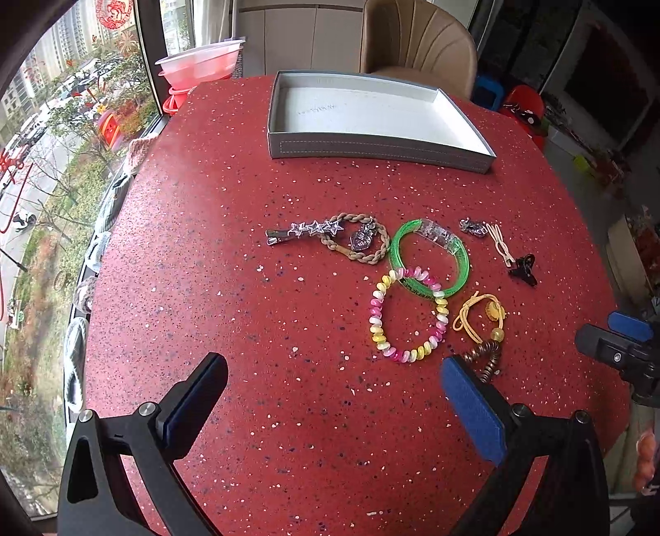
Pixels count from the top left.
### How far back from the lens is point (171, 184) in cm? Just the number.
22.2

### What's the range from the camera to point (238, 143) in cm? Just the number.
25.7

### Need depth of point (361, 347) from the camera. I need it in cm. Just the number.
17.9

### How distant is point (354, 438) from point (469, 139) in cm? Just the number.
40.5

### Please tell me the depth of point (453, 129) as seen from the camera. I need it in cm. Just the number.
32.7

### Which is closer to the camera if you compare point (469, 139) and point (235, 271)?
point (235, 271)

### the depth at point (354, 438) in cm? Just the number.
15.1

